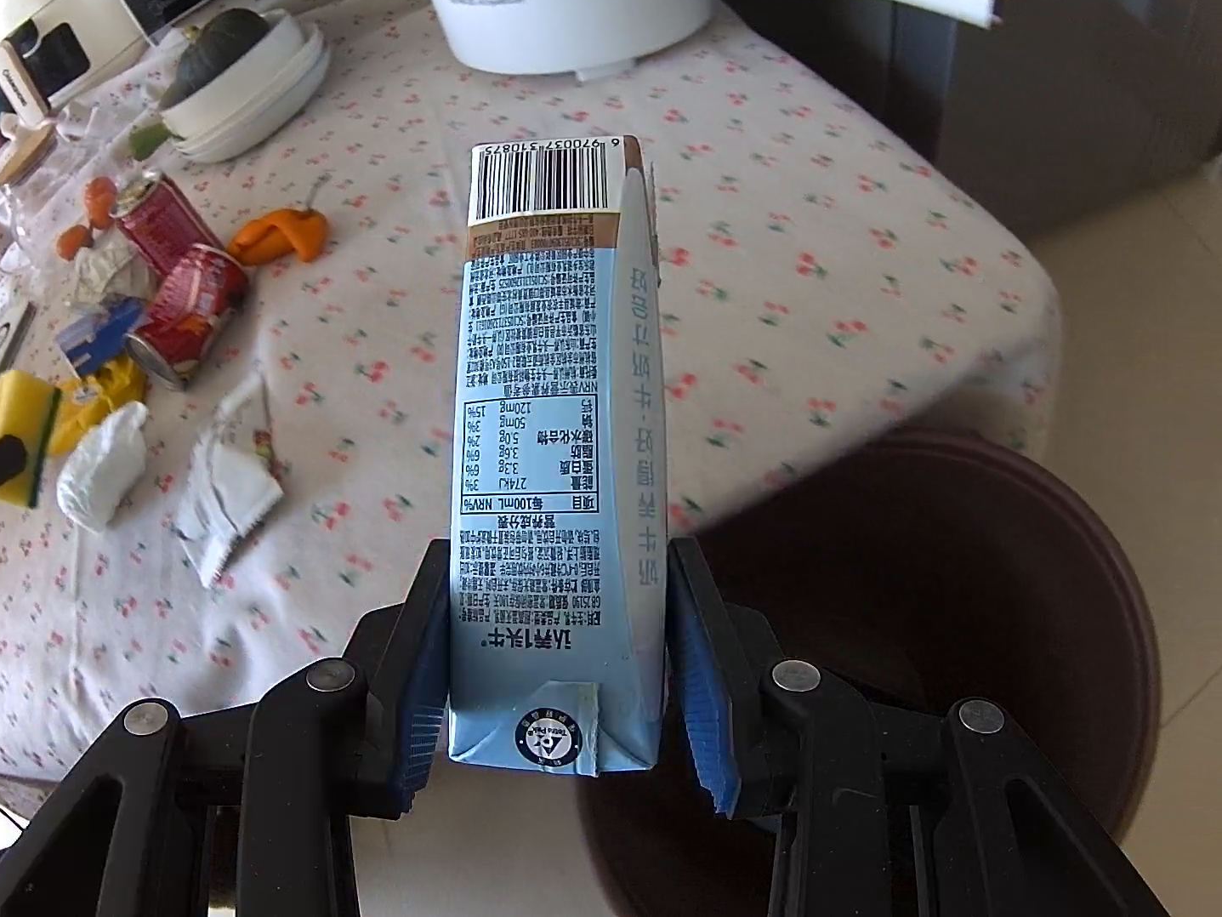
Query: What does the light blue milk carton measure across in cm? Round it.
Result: 4 cm
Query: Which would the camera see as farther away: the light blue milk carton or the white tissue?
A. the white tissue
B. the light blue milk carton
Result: A
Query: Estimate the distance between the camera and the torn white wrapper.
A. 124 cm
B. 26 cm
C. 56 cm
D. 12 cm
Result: B
